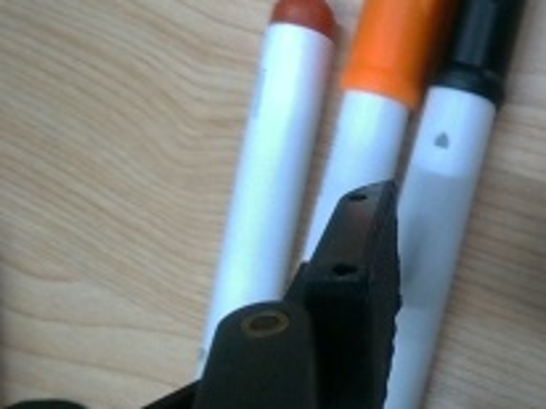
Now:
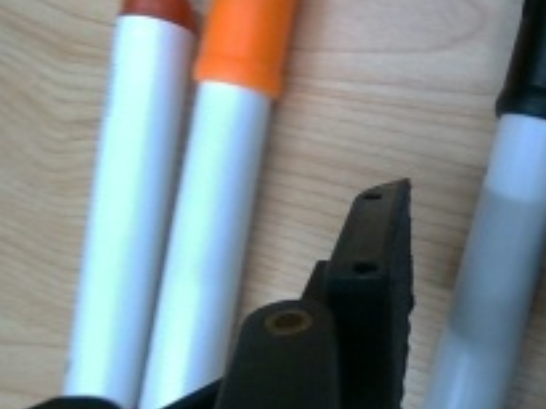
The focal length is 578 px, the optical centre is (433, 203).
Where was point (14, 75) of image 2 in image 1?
[154, 73]
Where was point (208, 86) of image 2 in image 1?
[352, 95]
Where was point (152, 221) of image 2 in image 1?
[287, 222]
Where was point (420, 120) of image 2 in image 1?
out of view
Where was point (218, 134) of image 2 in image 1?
[360, 142]
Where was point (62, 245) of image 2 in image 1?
[189, 238]
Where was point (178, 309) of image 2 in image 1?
hidden
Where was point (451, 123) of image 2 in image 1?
out of view
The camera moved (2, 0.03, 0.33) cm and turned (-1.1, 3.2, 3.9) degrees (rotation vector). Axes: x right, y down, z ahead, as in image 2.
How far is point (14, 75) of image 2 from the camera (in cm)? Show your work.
Same point in image 1: (154, 73)
Lens distortion: small
Corrected for the turn = (154, 73) rotated by (1.1, -3.2, -3.9) degrees = (103, 78)
Shift in x = 103 - 14 = 89 px
Pixels from centre = 103 - 433 = -330 px
Depth = (focal length × move right - pixels from centre × move ahead) / shift = (578 × 2 - (-330) × 0.33) / 89 = (1156 - (-108.9)) / 89 = 1264.9 / 89 = 14.2 cm
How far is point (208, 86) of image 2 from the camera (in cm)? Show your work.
Same point in image 1: (352, 95)
Lens distortion: small
Corrected for the turn = (352, 95) rotated by (1.1, -3.2, -3.9) degrees = (311, 89)
Shift in x = 311 - 208 = 103 px
Pixels from centre = 311 - 433 = -122 px
Depth = (focal length × move right - pixels from centre × move ahead) / shift = (578 × 2 - (-122) × 0.33) / 103 = (1156 - (-40.26)) / 103 = 1196.26 / 103 = 11.6 cm
